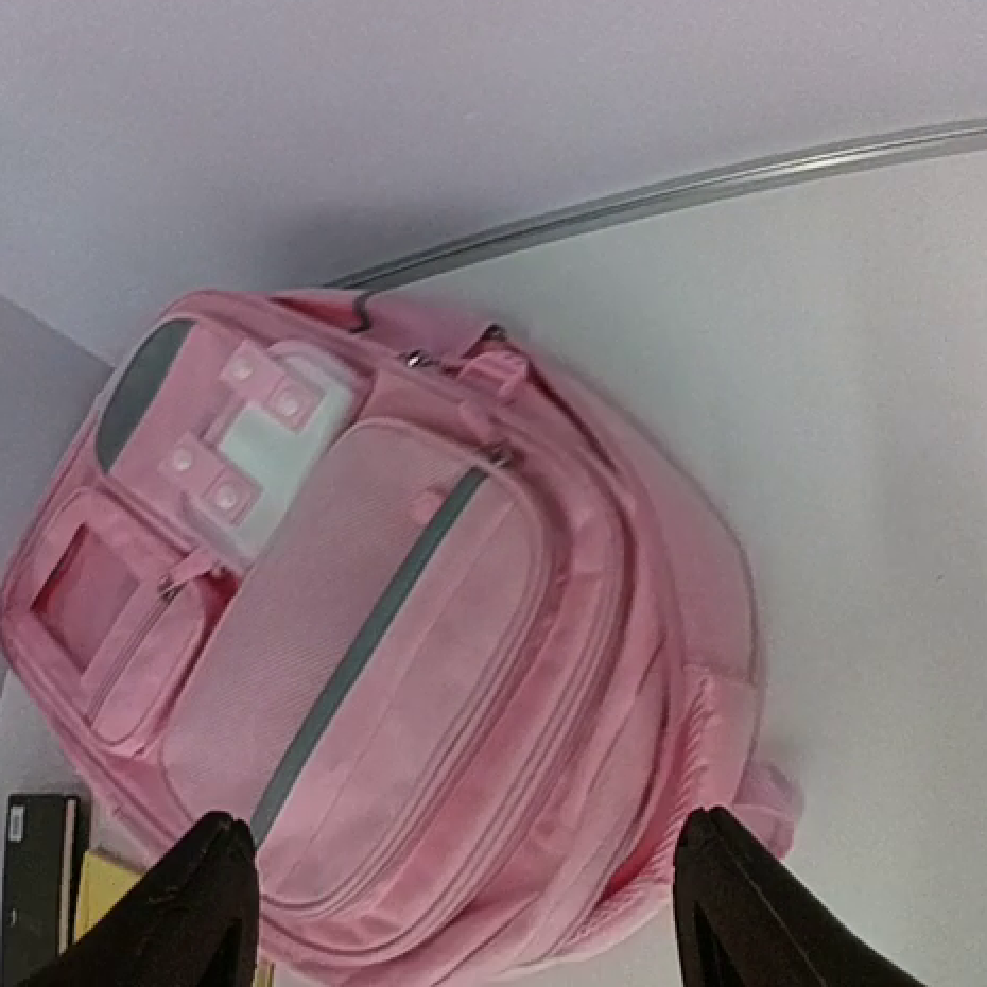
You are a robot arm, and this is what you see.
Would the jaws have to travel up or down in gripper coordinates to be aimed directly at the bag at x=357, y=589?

Down.

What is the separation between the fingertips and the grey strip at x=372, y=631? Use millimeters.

206 millimeters.

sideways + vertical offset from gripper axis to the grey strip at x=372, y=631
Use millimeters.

Left 43 millimeters and down 100 millimeters.

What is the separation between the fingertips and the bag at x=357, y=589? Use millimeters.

224 millimeters.

